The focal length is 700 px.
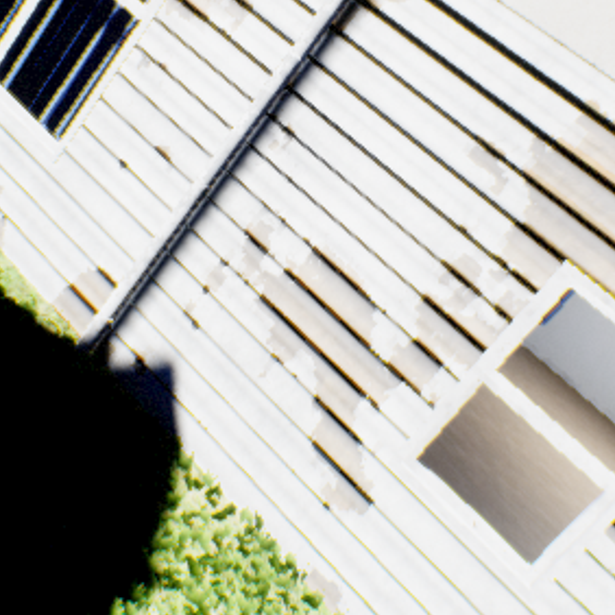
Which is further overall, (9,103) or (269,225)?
(9,103)

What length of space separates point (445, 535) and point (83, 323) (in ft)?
8.99

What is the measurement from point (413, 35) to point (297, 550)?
326cm

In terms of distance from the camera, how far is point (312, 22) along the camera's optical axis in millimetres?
4005

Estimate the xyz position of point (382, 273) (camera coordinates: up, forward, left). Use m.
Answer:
(0.24, 4.27, -0.45)

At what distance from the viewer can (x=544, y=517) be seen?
8.05m

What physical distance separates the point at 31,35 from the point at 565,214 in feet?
13.9

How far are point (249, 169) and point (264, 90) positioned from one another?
0.53m

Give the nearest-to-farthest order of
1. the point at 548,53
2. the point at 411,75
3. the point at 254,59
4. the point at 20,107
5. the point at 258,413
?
1. the point at 548,53
2. the point at 411,75
3. the point at 254,59
4. the point at 258,413
5. the point at 20,107

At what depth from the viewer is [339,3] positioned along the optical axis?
3.94 m

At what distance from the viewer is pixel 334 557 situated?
4.69 meters

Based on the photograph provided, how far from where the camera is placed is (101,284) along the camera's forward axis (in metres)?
4.98

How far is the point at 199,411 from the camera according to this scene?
16.0ft

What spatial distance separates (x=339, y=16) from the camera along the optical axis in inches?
160

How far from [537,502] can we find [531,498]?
10cm

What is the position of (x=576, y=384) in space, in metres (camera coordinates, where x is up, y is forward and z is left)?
(-1.29, 13.68, -5.03)

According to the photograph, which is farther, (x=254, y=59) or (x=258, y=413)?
(x=258, y=413)

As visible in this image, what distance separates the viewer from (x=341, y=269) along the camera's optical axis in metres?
4.35

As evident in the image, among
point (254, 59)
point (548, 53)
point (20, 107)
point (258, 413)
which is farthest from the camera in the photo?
point (20, 107)

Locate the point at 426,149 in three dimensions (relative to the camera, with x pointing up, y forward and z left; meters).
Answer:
(0.95, 4.04, -0.71)

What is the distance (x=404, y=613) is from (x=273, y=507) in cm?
96

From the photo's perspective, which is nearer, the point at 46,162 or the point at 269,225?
the point at 269,225

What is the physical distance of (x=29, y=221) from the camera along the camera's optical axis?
512 centimetres
